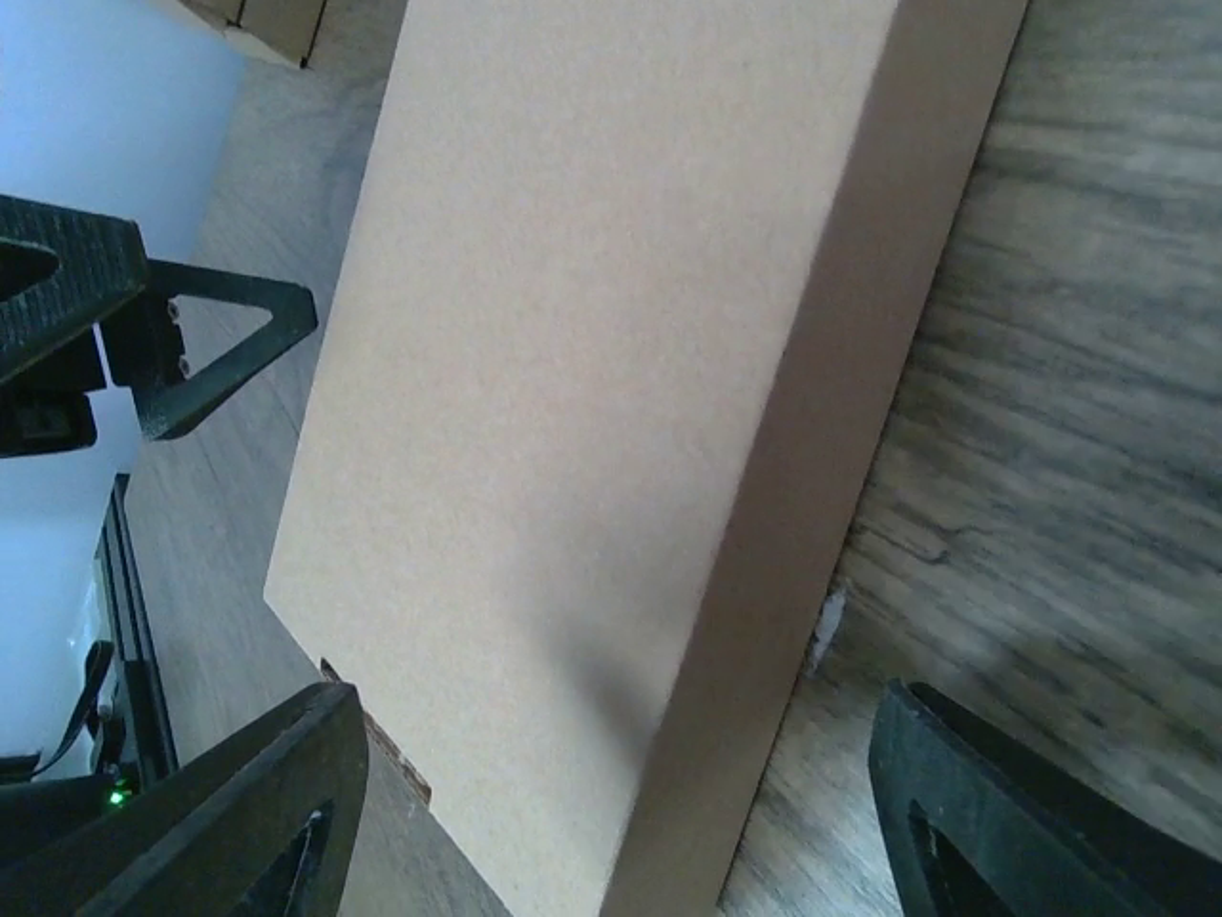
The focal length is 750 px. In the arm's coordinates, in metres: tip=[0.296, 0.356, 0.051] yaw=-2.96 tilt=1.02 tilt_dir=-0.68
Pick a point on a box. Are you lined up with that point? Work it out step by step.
Box: pixel (652, 228)
Where the gripper would land if lowered vertically: (653, 724)
Error right in the picture ~ 0.007 m
Error up in the picture ~ 0.069 m
Picture right, in the arm's axes = (cos(yaw), sin(yaw)) = (cos(-2.96), sin(-2.96)) = (-0.984, -0.181)
Picture up, in the arm's axes = (-sin(yaw), cos(yaw)) = (0.181, -0.984)
Move = error right * picture right + error up * picture up = 0.007 * (-0.984, -0.181) + 0.069 * (0.181, -0.984) = (0.006, -0.069) m
Target = tip + move = (0.296, 0.356) + (0.006, -0.069) = (0.302, 0.287) m
Distance to move = sqrt(0.006**2 + (-0.069)**2) = 0.069 m
Lined up (within 0.02 m)? 0.069 >= 0.02, so no
